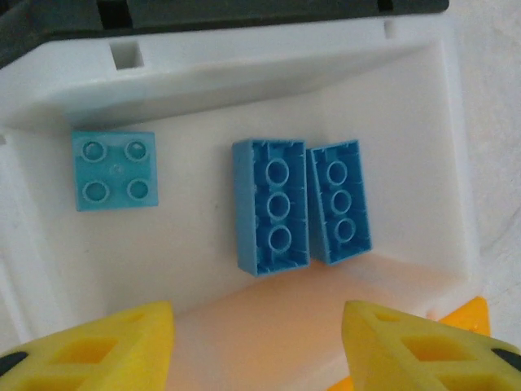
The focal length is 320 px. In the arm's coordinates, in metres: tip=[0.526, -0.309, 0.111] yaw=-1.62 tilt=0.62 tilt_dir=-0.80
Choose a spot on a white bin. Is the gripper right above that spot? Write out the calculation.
White bin: at (407, 122)
Spot straight below the gripper: (188, 263)
Gap right in the image ≈ 0.084 m
Gap up in the image ≈ 0.067 m
Image right, in the arm's axes = (cos(yaw), sin(yaw)) = (cos(-1.62), sin(-1.62)) = (-0.049, -0.999)
Image up, in the arm's axes = (-sin(yaw), cos(yaw)) = (0.999, -0.049)
Move = gap right · image right + gap up · image up = 0.084 · (-0.049, -0.999) + 0.067 · (0.999, -0.049) = (0.063, -0.087) m
New position = tip + move = (0.526, -0.309) + (0.063, -0.087) = (0.589, -0.396) m
Distance to move = √(0.063² + (-0.087)²) = 0.107 m
Lined up (within 0.02 m)? 0.107 ≥ 0.02, so no
